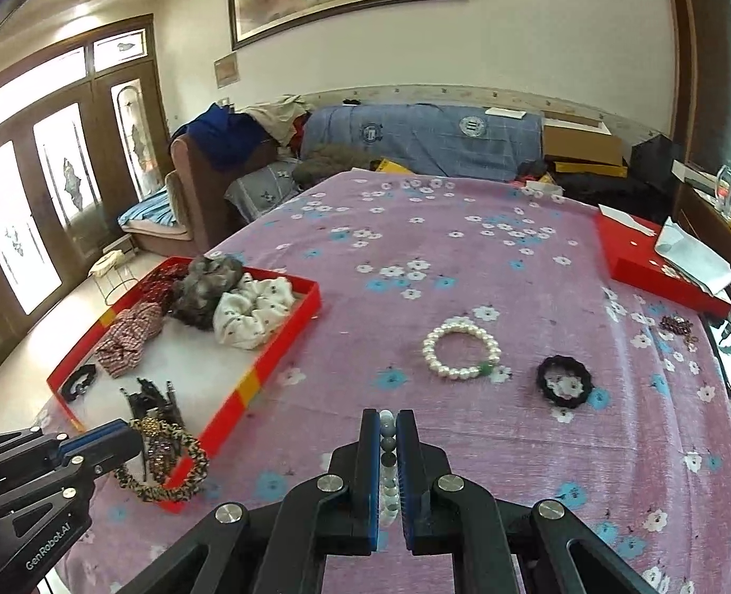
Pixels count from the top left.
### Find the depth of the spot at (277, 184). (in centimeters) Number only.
172.4

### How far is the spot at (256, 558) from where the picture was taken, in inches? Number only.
2.2

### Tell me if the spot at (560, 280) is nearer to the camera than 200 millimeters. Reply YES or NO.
NO

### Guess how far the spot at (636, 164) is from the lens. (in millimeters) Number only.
1032

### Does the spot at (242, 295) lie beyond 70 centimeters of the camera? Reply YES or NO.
NO

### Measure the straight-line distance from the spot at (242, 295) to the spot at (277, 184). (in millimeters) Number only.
1598

